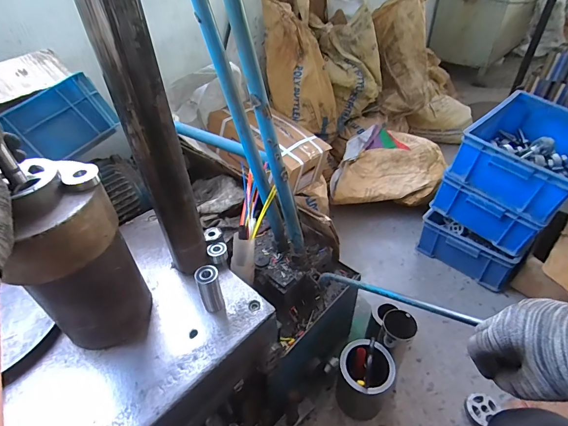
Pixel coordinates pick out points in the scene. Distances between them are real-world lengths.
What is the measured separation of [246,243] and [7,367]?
408 mm

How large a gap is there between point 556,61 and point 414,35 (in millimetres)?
547

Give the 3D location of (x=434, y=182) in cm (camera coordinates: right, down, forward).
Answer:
(56.9, -11.6, 130.0)

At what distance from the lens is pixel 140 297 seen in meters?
0.54

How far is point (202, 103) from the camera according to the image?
115.0 cm

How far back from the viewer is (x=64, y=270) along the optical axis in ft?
1.29

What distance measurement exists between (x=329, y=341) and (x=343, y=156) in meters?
0.83

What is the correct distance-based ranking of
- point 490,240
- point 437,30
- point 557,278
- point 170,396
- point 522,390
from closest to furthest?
point 522,390
point 170,396
point 557,278
point 490,240
point 437,30

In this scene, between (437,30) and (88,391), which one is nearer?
(88,391)

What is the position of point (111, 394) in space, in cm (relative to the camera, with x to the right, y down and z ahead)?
(-23.7, 25.0, 47.7)

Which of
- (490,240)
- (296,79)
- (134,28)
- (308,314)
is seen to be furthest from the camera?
(296,79)

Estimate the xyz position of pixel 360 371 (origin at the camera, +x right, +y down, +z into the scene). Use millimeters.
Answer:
(173, 360, 781)

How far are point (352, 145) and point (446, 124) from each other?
1.924 feet

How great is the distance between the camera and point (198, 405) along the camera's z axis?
0.52 m

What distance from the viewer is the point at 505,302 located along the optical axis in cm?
108.0

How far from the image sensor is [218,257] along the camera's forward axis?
2.093 feet

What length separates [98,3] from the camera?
0.34 metres

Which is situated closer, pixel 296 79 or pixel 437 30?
pixel 296 79

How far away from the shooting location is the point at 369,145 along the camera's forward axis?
1.47 metres

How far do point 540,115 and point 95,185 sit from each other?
129.6cm

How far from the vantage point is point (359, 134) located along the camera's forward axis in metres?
1.49

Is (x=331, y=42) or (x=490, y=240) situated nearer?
(x=490, y=240)

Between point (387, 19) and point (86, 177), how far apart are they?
4.878 feet
